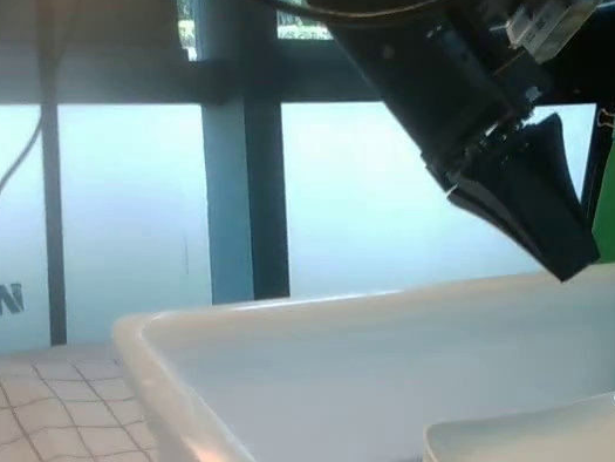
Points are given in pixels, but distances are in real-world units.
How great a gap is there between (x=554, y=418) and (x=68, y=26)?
57.5 cm

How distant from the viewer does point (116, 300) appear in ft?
3.715

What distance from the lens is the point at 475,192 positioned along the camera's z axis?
499mm

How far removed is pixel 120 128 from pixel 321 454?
441 millimetres

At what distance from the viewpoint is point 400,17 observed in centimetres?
48.6

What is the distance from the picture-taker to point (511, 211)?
49.8 centimetres

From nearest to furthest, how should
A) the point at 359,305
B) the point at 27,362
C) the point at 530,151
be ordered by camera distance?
the point at 530,151, the point at 359,305, the point at 27,362

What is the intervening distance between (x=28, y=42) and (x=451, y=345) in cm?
49.7

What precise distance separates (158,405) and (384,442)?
28.0cm

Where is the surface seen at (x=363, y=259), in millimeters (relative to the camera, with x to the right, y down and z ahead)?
(65, 33, 1231)

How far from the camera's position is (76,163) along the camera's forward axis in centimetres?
108.0

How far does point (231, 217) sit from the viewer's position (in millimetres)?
1160

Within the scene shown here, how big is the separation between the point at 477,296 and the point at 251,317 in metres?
0.199

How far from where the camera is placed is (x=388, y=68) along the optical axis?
1.622 feet

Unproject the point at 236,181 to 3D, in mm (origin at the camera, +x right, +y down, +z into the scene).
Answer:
(-75, -52, 1154)

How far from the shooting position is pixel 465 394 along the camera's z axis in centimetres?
85.8

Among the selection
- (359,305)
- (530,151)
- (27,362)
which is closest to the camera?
(530,151)

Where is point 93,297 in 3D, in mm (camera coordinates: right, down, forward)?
(-220, 69, 1120)

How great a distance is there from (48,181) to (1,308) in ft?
0.443

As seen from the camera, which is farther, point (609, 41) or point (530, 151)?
point (609, 41)

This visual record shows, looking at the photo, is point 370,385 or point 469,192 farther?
point 370,385

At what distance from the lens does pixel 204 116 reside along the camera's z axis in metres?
1.126
